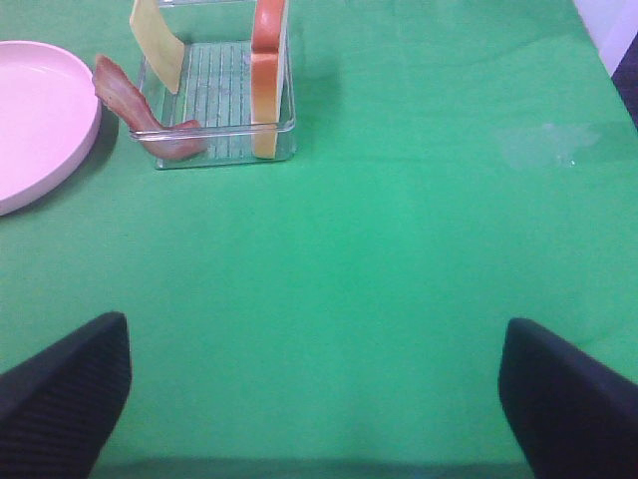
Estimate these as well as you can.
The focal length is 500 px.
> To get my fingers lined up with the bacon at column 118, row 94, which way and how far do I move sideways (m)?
Taken left-right from the claw, the bacon at column 118, row 94 is located 0.145 m left.
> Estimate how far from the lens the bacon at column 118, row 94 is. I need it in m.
The range from the camera to the bacon at column 118, row 94 is 0.376 m.
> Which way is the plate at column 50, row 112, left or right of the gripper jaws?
Relative to my fingers, the plate at column 50, row 112 is on my left.
